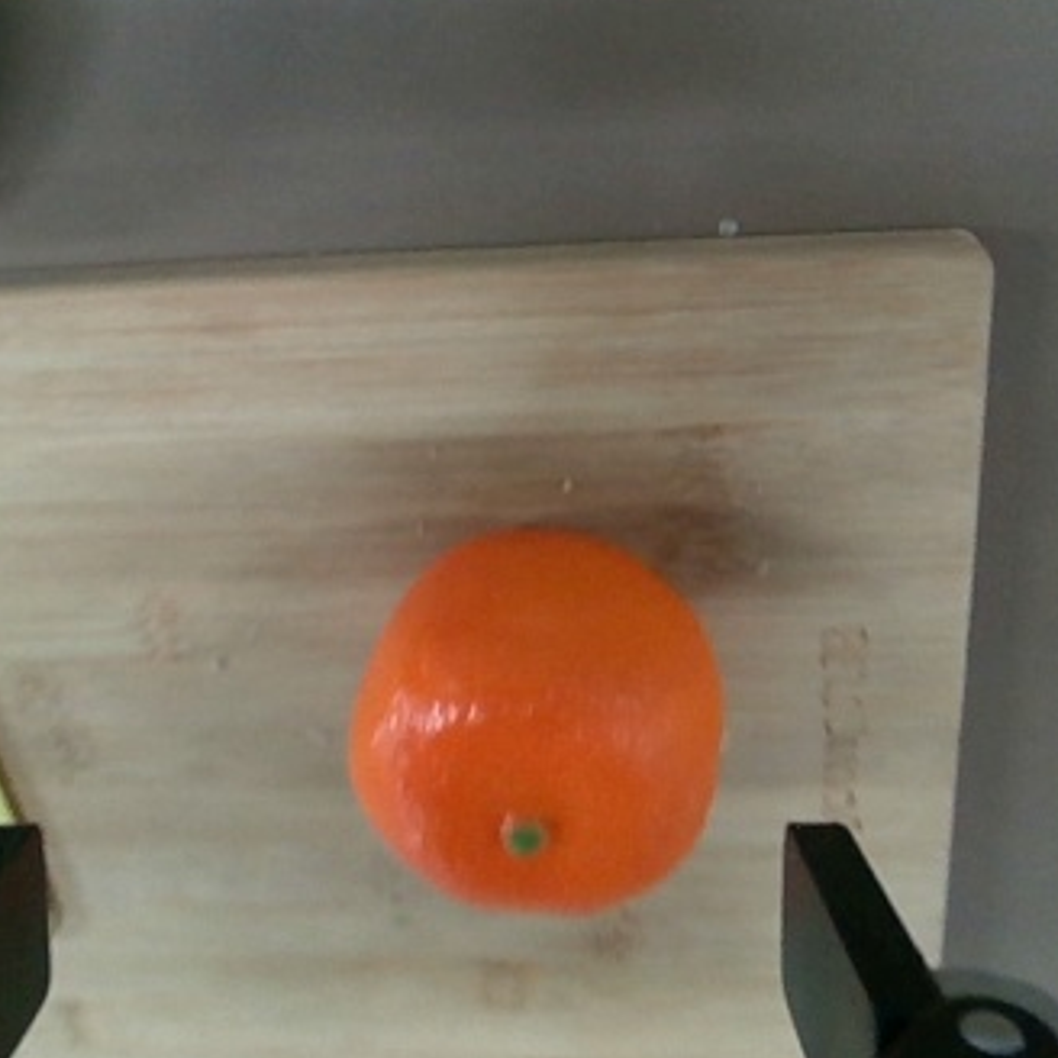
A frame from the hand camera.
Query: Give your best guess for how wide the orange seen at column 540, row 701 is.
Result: approximately 2.7 inches
